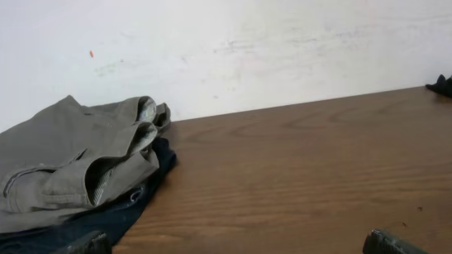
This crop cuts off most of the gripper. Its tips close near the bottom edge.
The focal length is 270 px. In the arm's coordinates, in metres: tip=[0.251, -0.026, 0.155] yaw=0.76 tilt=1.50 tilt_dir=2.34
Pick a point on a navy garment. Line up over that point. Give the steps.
Navy garment: pixel (33, 243)
Going straight down, the gripper lands: below the picture
Error right in the picture ≈ -0.245 m
Error up in the picture ≈ 0.139 m
Picture right, in the arm's axes = (cos(yaw), sin(yaw)) = (cos(0.76), sin(0.76)) = (0.725, 0.689)
Picture up, in the arm's axes = (-sin(yaw), cos(yaw)) = (-0.689, 0.725)
Move = error right × picture right + error up × picture up = -0.245 × (0.725, 0.689) + 0.139 × (-0.689, 0.725) = (-0.273, -0.068) m
Goal = tip + move = (0.251, -0.026) + (-0.273, -0.068) = (-0.022, -0.094) m
Distance to move = √((-0.273)² + (-0.068)²) = 0.281 m
Already lined up (within 0.02 m)? 0.281 ≥ 0.02, so no
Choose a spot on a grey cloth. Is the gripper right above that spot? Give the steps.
Grey cloth: pixel (60, 153)
Going straight down, the gripper lands: below the picture
Error right in the picture ≈ -0.274 m
Error up in the picture ≈ 0.270 m
Picture right, in the arm's axes = (cos(yaw), sin(yaw)) = (cos(0.76), sin(0.76)) = (0.725, 0.689)
Picture up, in the arm's axes = (-sin(yaw), cos(yaw)) = (-0.689, 0.725)
Move = error right × picture right + error up × picture up = -0.274 × (0.725, 0.689) + 0.270 × (-0.689, 0.725) = (-0.385, 0.007) m
Goal = tip + move = (0.251, -0.026) + (-0.385, 0.007) = (-0.134, -0.019) m
Distance to move = √((-0.385)² + 0.007²) = 0.385 m
Lined up (within 0.02 m)? 0.385 ≥ 0.02, so no
